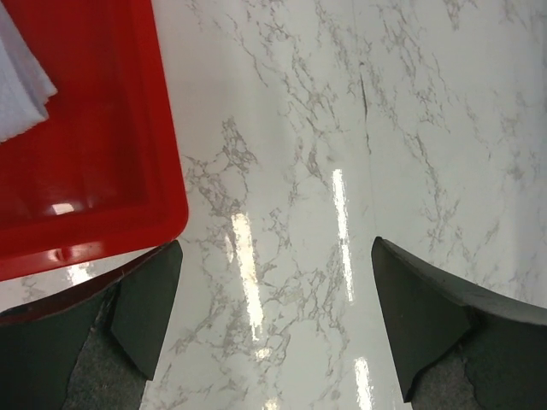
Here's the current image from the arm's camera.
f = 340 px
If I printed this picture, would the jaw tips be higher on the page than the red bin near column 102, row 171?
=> No.
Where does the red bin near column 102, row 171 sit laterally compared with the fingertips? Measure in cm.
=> Best guess: 13.6cm left.
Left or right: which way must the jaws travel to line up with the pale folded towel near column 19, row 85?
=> Left.
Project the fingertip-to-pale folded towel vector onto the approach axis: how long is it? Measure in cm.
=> Approximately 10.0cm.
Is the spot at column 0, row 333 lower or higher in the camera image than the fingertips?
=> In the camera image, the spot at column 0, row 333 appears lower than the fingertips.
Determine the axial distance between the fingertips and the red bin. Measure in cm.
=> 10.8cm forward.
